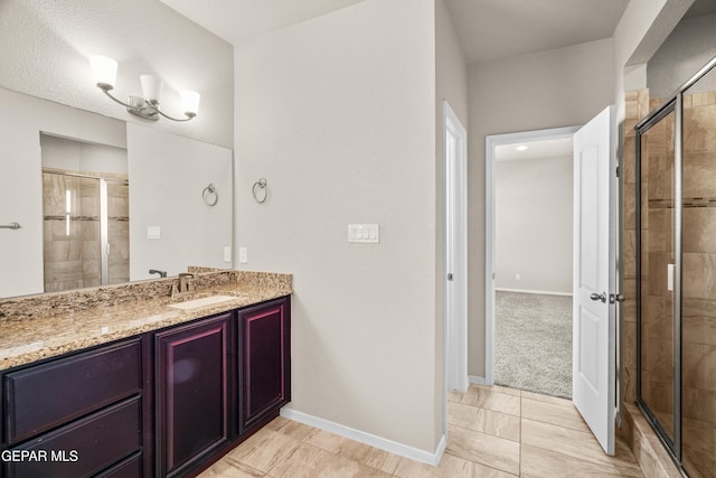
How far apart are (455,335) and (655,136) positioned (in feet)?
6.22

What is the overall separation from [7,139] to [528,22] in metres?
3.08

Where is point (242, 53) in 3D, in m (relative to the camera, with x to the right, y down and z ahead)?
(-0.89, -1.43, 2.65)

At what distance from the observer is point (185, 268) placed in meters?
2.41

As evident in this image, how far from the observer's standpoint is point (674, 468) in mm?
1625

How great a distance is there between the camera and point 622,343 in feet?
7.42

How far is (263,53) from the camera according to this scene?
2.55m

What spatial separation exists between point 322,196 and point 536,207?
20.6 feet

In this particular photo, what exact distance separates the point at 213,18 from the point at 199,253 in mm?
1623

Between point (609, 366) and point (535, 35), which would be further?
point (535, 35)

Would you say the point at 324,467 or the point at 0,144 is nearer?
the point at 0,144

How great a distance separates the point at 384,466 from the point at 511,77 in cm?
301

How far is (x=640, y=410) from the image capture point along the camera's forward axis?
215 centimetres

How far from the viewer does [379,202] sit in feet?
6.95

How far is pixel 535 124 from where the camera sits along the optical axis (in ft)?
9.17

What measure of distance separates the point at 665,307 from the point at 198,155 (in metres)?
3.18

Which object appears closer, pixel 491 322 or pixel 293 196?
pixel 293 196

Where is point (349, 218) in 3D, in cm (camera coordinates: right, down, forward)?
(-5, -13, 222)

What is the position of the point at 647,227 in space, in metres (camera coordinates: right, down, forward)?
(1.81, -0.07, 2.15)

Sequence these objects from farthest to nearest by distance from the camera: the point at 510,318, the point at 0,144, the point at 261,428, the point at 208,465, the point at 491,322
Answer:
the point at 510,318, the point at 491,322, the point at 261,428, the point at 208,465, the point at 0,144

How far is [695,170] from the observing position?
1.78 meters

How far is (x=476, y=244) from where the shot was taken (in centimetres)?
301

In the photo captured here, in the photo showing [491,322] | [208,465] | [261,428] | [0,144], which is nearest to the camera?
[0,144]
